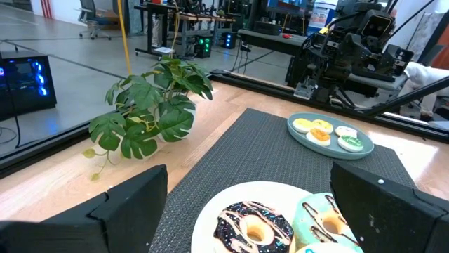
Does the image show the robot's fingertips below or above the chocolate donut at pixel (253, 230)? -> above
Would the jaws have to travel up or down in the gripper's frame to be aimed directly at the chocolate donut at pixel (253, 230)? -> down
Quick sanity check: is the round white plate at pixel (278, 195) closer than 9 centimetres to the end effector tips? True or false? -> false
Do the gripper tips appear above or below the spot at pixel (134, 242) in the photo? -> above
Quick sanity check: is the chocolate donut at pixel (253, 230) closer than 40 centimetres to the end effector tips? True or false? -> true
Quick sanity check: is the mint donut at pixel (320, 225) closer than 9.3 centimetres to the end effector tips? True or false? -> false
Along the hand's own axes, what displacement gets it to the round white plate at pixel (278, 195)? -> right by 5.6 centimetres; down by 12.4 centimetres; forward by 14.8 centimetres
